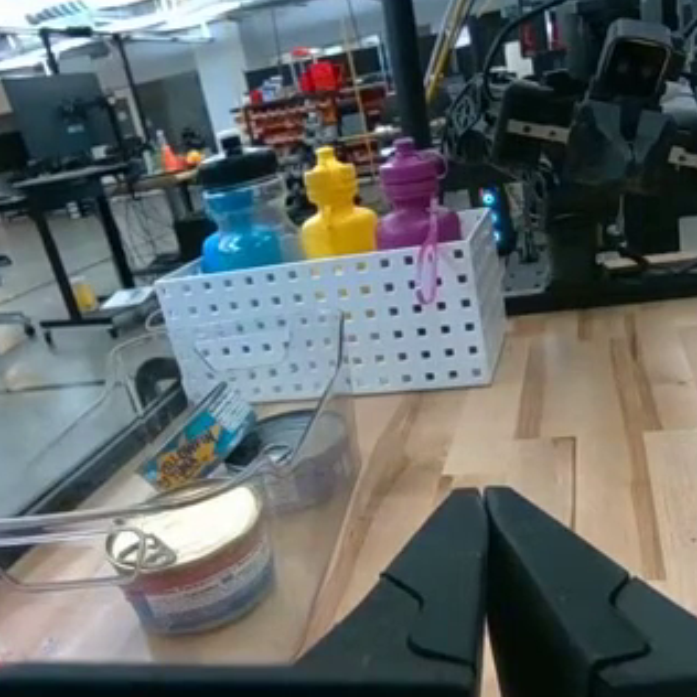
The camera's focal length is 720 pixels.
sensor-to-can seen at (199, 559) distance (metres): 0.35
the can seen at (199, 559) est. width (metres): 0.07
